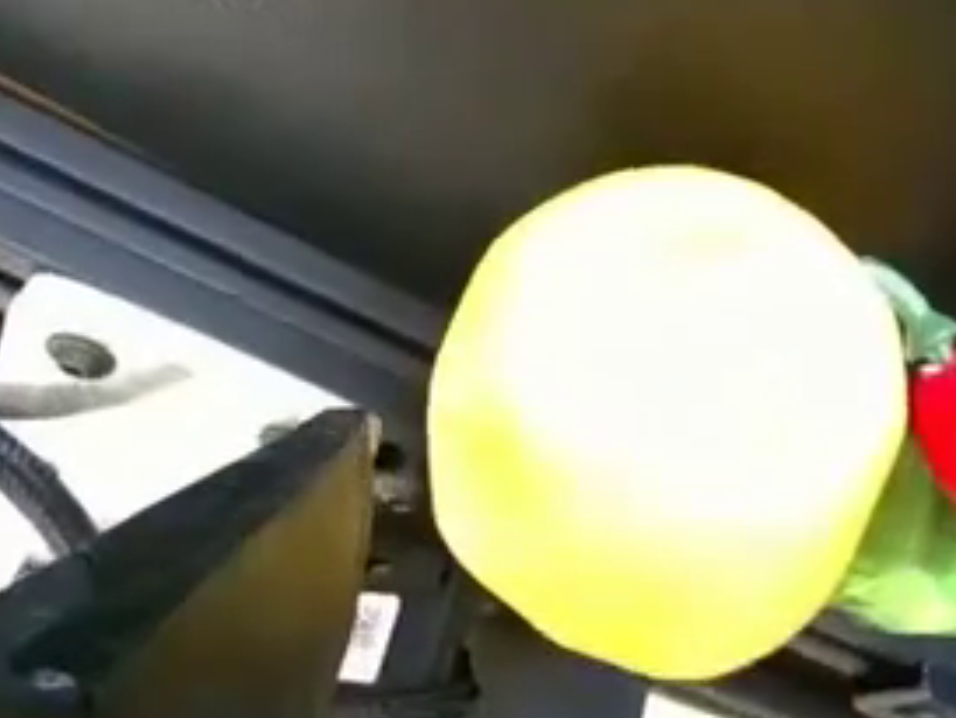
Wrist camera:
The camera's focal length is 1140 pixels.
Which side edge of the frame is the yellow lemon closest to: left or right?
=> Right
To spot the yellow lemon near the end of an edge-to-edge sweep of the photo, should the sweep begin at the left or right edge?
=> Left
